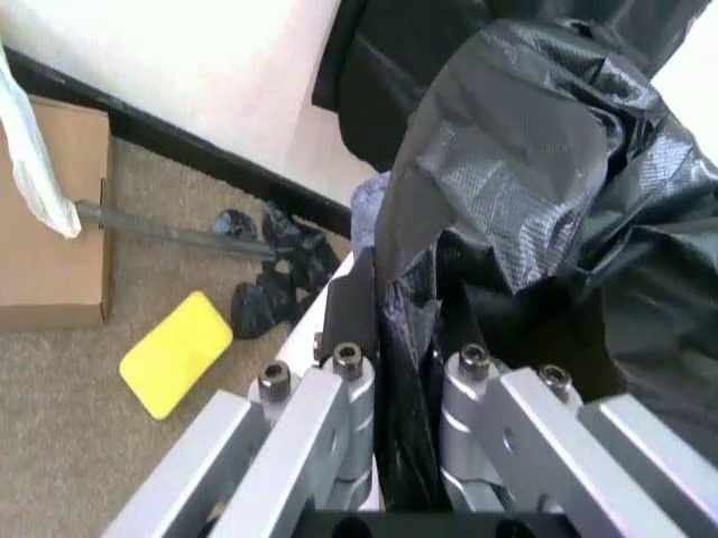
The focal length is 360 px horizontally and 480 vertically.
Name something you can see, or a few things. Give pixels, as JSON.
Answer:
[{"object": "bag", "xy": [527, 189]}]

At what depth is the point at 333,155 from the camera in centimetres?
51.2

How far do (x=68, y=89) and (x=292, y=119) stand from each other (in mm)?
267

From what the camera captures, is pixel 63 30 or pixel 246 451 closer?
pixel 246 451

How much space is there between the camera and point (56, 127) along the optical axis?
15.95 inches

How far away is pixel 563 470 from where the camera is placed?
0.194ft

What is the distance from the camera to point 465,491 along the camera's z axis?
0.308 feet

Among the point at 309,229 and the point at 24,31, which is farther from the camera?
the point at 309,229

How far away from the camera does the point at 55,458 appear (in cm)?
36.2

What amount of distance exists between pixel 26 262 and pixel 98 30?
0.20 metres

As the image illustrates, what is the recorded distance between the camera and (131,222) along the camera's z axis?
1.381 ft

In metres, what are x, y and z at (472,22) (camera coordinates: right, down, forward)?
(0.095, -0.155, 0.301)

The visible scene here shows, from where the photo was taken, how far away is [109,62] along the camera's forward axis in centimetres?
42.0

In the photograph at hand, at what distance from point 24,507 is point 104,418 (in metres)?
0.08

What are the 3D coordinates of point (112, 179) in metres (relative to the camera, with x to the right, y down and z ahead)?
(-0.313, -0.088, 0.457)

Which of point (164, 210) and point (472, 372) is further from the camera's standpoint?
point (164, 210)

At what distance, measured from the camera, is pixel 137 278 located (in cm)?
45.2

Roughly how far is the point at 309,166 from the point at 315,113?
0.08 m
